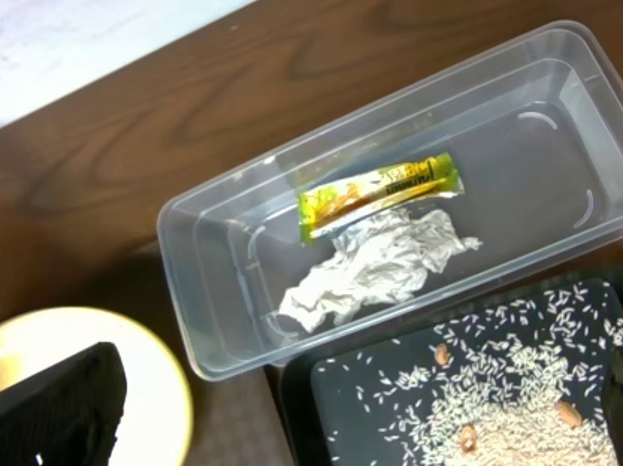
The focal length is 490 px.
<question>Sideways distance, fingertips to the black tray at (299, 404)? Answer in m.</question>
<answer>0.049 left</answer>
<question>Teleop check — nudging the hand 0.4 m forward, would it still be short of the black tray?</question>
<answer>no</answer>
